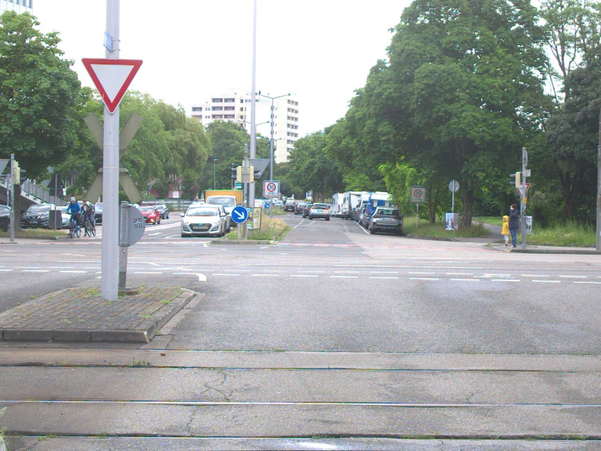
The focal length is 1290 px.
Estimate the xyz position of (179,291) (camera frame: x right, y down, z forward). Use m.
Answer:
(-1.77, 0.97, 18.90)

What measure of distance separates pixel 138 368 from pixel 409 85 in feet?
185

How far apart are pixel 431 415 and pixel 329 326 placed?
5828 mm

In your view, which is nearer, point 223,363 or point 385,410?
point 385,410

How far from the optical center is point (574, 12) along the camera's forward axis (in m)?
63.5

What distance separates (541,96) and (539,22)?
3.98 m

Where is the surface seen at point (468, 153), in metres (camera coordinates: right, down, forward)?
(8.91, -3.78, 68.28)

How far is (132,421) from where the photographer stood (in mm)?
9005

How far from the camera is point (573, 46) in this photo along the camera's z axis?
68.9 m

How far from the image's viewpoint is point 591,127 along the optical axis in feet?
199

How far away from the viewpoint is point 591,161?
201 ft

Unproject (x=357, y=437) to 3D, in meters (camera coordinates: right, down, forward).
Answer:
(0.38, 1.37, 8.42)

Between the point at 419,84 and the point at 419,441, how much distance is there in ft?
193

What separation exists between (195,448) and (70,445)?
77 cm

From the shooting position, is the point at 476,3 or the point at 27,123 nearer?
the point at 27,123

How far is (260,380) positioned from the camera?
11.1 metres

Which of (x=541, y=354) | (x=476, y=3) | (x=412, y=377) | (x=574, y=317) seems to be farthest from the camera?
(x=476, y=3)

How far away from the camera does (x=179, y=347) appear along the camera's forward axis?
13413 mm

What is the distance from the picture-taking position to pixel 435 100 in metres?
65.2

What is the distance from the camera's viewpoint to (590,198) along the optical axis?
69556 mm

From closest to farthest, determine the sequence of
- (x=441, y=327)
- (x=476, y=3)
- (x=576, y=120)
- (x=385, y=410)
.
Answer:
1. (x=385, y=410)
2. (x=441, y=327)
3. (x=576, y=120)
4. (x=476, y=3)

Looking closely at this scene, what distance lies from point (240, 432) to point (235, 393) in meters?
1.80

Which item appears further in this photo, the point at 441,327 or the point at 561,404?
the point at 441,327
